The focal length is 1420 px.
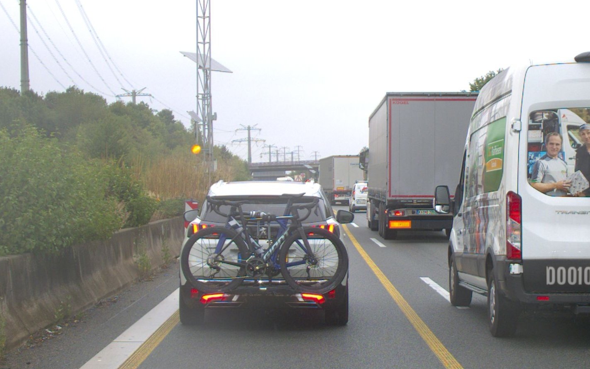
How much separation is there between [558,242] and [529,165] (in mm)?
741

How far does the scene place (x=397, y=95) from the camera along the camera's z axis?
37.1 m

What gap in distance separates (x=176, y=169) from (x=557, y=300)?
24.6m

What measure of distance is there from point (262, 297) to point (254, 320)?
24cm

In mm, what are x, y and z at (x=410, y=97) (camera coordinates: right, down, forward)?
(3023, -2271, 37153)

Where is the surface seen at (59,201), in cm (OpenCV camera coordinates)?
(-243, 18, 1464)

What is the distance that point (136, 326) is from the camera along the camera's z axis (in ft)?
50.2

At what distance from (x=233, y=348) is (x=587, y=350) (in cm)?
332

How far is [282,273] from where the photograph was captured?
1397cm

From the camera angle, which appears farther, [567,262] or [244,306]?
[244,306]

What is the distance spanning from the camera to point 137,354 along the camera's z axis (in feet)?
41.8

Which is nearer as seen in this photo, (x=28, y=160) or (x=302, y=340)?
(x=302, y=340)

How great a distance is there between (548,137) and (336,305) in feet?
8.69

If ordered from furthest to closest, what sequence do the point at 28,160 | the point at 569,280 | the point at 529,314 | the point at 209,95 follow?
the point at 209,95
the point at 28,160
the point at 529,314
the point at 569,280

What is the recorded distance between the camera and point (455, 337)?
1435cm

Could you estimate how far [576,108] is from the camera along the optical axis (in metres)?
12.9

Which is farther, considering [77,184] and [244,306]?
[77,184]

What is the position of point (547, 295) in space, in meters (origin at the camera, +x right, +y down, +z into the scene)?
(2.26, 0.99, 12.68)

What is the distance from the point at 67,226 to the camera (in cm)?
1535

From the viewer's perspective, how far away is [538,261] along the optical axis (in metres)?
12.8

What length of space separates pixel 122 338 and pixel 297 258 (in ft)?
6.33

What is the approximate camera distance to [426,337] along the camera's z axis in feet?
46.9

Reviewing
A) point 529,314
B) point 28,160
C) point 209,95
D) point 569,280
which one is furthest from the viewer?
point 209,95
